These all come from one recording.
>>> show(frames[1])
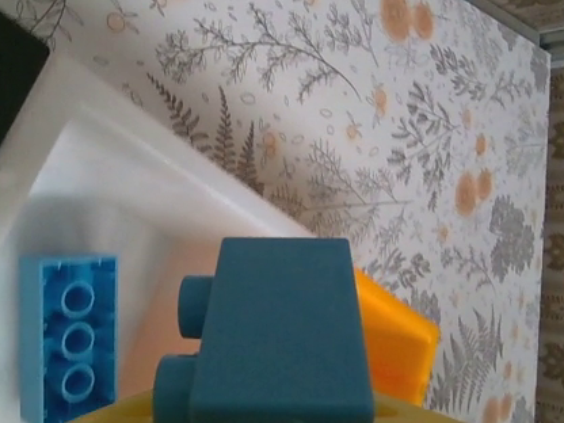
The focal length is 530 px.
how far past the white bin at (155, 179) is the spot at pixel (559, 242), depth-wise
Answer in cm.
~50.9 centimetres.
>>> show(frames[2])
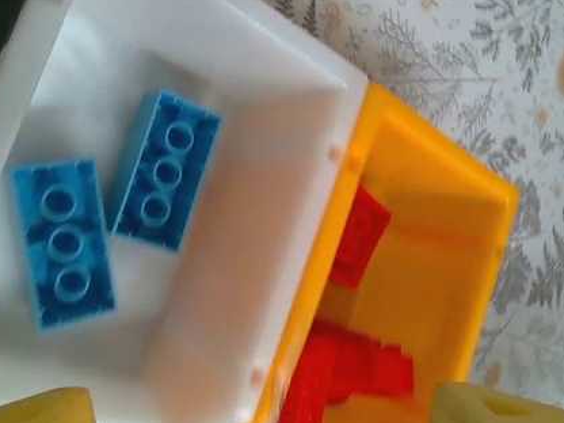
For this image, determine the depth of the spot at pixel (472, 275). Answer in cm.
~27.5 centimetres.
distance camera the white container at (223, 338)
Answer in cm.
~20.0 centimetres.
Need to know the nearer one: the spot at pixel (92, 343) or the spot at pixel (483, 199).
The spot at pixel (92, 343).
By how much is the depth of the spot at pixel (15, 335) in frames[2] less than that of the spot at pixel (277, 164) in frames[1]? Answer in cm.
9.4 centimetres.
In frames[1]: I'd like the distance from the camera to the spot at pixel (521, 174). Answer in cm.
~58.2 centimetres.
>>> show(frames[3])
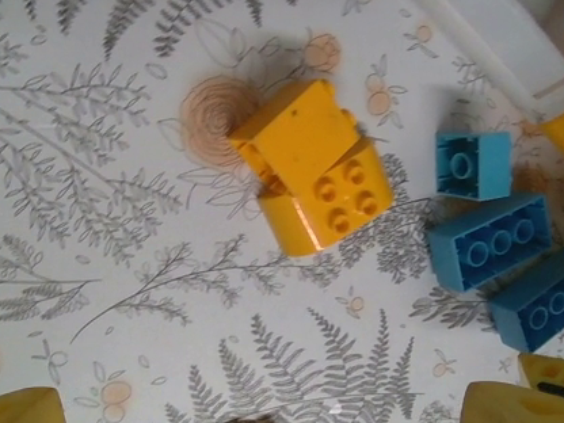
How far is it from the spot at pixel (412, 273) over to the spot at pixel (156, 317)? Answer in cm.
~13.8 centimetres.
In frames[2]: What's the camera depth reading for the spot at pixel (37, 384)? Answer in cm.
~20.2 centimetres.
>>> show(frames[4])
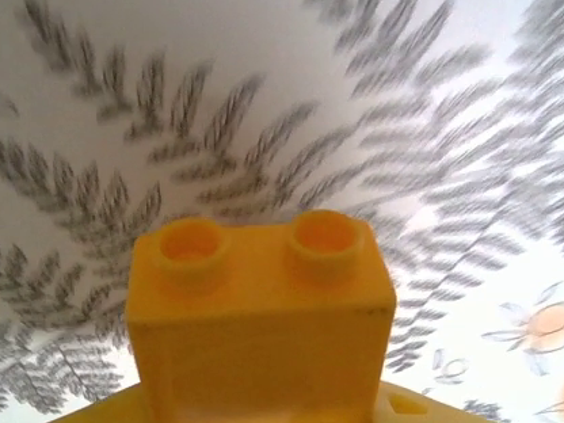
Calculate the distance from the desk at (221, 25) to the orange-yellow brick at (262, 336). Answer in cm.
~4.4 centimetres.
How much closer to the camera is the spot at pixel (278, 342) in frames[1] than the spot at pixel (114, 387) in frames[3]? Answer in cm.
16.4 centimetres.
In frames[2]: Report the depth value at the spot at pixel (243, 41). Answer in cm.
~19.6 centimetres.
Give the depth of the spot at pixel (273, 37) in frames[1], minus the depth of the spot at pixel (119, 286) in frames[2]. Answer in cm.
6.2 centimetres.
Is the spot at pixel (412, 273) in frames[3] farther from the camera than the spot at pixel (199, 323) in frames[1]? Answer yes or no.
Yes.
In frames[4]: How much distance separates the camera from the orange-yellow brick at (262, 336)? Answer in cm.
~6.3 centimetres.
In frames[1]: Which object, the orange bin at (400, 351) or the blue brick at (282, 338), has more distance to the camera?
The orange bin.
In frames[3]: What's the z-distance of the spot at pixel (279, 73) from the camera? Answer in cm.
~24.0 centimetres.
